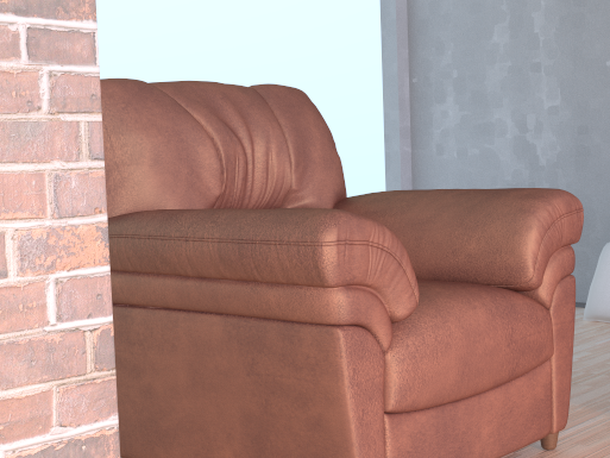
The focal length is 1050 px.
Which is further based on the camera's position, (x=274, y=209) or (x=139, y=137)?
(x=139, y=137)

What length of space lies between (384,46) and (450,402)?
3336 mm

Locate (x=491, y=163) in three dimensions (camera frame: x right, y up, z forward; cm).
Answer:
(88, 31, 495)

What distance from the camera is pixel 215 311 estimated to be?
2080 mm

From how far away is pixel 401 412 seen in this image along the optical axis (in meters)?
2.01

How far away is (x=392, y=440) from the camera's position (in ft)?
6.54

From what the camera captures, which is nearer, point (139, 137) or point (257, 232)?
point (257, 232)

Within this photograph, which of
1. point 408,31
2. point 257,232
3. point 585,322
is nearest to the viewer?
point 257,232

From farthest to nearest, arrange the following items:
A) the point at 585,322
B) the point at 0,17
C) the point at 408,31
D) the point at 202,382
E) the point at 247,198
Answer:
the point at 408,31
the point at 585,322
the point at 247,198
the point at 202,382
the point at 0,17

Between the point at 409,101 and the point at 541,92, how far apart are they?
29.6 inches

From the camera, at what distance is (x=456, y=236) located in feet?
8.14

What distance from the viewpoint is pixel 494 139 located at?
4.93 metres

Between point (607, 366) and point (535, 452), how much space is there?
40.1 inches

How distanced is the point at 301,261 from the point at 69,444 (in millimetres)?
727

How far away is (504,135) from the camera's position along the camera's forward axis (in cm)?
488

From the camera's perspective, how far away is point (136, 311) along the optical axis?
2.26 m

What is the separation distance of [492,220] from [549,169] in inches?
95.0

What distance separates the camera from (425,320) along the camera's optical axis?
2073mm

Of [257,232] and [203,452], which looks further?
[203,452]

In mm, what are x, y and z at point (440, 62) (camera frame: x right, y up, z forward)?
(658, 807, 5106)

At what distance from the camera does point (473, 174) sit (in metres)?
5.02

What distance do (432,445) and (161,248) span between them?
670 millimetres

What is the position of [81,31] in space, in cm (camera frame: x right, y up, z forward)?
(-26, 23, 122)
